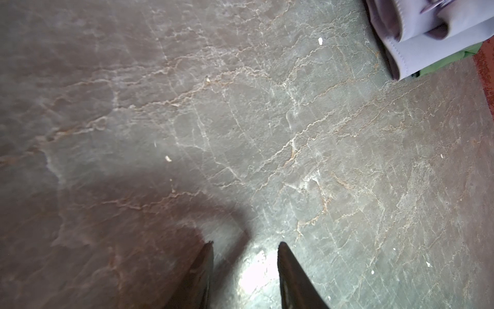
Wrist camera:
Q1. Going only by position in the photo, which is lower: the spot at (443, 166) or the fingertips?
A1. the fingertips

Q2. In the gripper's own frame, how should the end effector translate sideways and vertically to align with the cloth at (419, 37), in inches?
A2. right: 8.0 in; up: 4.3 in

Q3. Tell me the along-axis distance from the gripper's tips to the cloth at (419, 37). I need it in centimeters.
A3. roughly 17.6 cm

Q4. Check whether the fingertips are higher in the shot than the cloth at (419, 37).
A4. no

